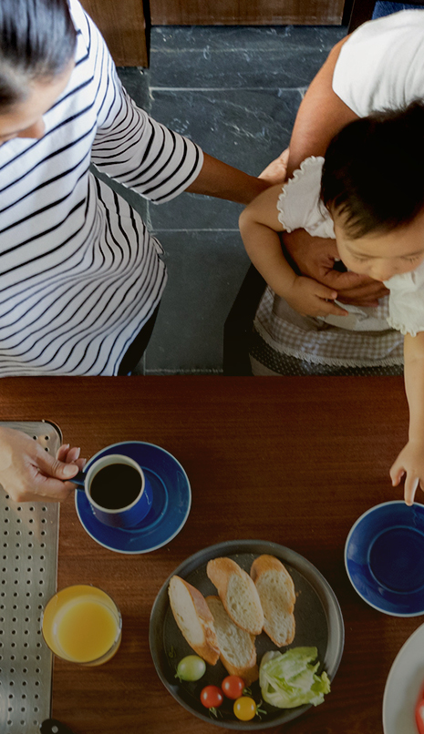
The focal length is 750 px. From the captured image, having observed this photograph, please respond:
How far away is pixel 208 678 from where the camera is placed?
1052mm

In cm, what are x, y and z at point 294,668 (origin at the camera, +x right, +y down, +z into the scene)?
(11, 41, 103)

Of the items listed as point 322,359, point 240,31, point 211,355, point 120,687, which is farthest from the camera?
point 240,31

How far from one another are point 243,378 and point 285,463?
16 centimetres

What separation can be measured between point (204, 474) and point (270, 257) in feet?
1.53

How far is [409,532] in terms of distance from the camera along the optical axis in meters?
1.11

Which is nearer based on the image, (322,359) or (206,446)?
(206,446)

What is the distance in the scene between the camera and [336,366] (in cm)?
152

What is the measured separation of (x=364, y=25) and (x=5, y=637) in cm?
112

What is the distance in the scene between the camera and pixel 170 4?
273 centimetres

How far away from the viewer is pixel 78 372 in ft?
4.89

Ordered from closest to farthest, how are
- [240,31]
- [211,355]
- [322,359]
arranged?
[322,359]
[211,355]
[240,31]

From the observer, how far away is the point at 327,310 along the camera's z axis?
1.38 meters

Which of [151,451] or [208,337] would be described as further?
[208,337]

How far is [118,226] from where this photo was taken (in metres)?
1.39

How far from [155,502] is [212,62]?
2094mm

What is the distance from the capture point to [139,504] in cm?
108

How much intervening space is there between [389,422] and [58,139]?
0.66 m

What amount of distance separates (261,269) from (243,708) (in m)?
0.77

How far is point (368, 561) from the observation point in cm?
109

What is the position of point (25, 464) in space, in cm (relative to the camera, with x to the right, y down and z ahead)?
(-26, 14, 109)

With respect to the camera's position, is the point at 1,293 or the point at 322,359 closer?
the point at 1,293

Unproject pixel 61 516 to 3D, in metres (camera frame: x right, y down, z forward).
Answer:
(-0.22, 0.22, 1.14)
